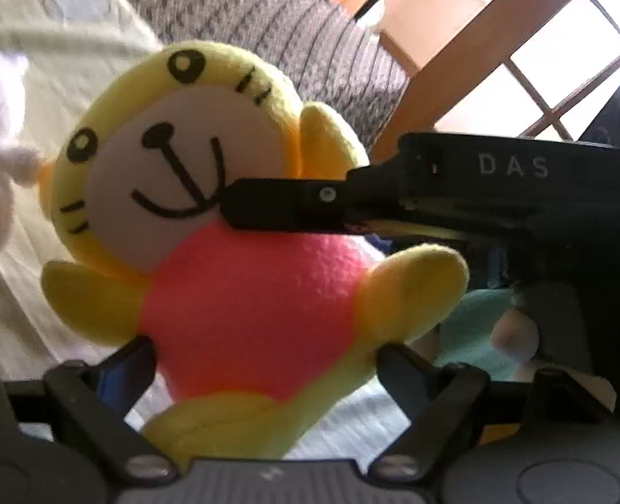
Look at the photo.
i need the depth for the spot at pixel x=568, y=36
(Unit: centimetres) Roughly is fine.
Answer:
110
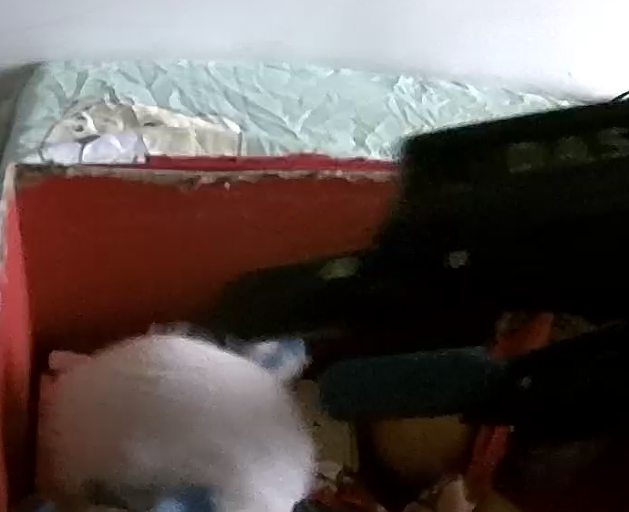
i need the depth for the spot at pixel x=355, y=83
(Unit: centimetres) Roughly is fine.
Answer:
64
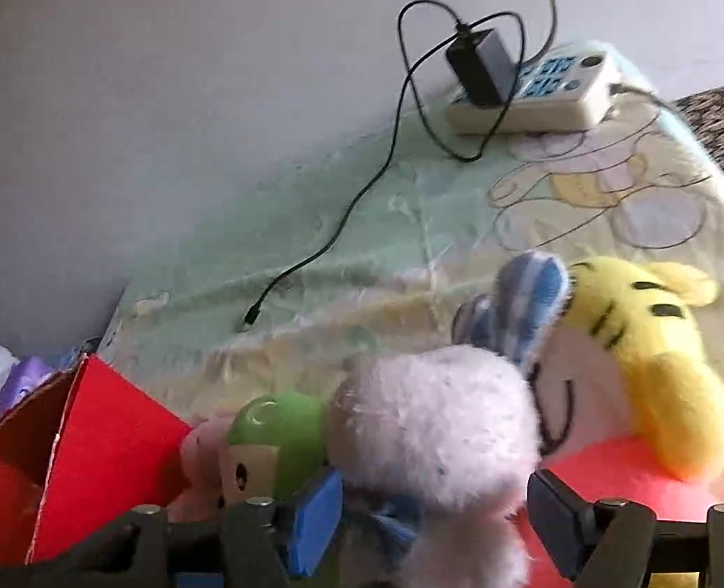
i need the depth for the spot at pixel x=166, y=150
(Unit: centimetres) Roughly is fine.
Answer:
67
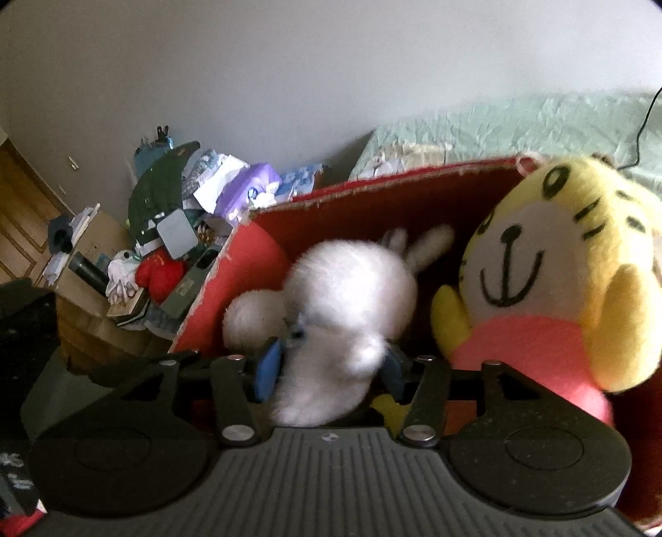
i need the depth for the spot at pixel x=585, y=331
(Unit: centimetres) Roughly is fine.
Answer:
9
